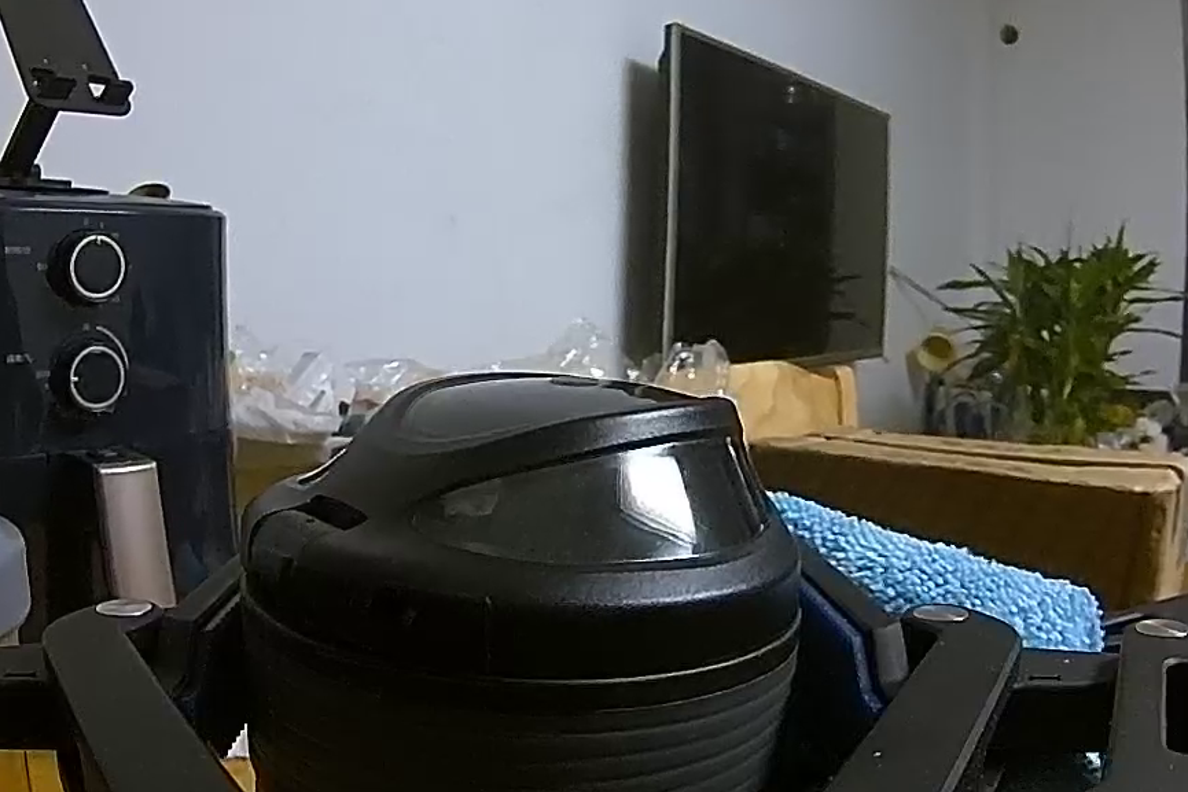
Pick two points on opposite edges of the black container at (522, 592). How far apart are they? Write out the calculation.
Physical size ≈ 5.9 cm
Opposite edges: (242, 613), (799, 602)
Size in pixels = √((799 − 242)² + (613 − 602)²) = 557 px
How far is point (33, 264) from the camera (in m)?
0.461
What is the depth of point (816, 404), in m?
1.127
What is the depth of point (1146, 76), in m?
2.724
